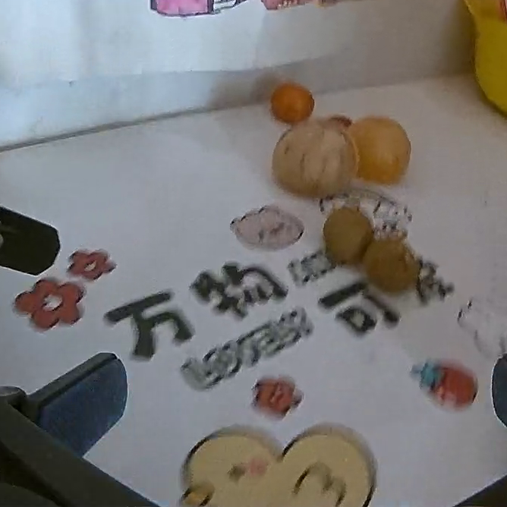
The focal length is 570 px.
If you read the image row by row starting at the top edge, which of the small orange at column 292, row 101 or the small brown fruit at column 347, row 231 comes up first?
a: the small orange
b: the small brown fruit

a

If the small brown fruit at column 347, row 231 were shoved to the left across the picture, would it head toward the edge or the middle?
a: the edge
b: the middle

b

